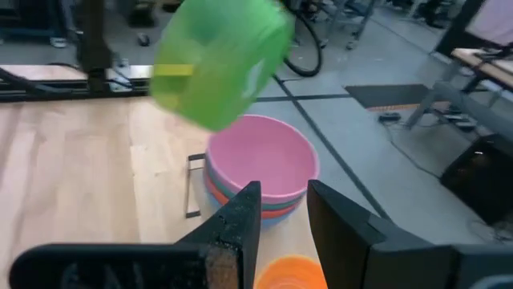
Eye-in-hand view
**Question:** To line the hand up with the orange bowl at (292, 272), how far left or right, and how far up or down in centimetres?
**Answer:** 3.6 to the right, then 21.8 down

**Question:** In gripper-forward terms, how far away is the pink bowl at (259, 151) from the tips in centimetres? Just the number.
**Answer:** 27.5

**Question:** Please report the left/right offset of the pink bowl at (259, 151) from the gripper. (in centimetres)
**Answer:** 0.8 to the left

**Question:** Along the approach axis only, how far from the fingertips to the orange bowl at (292, 272) in centimetres? Just the number.
**Answer:** 16.4

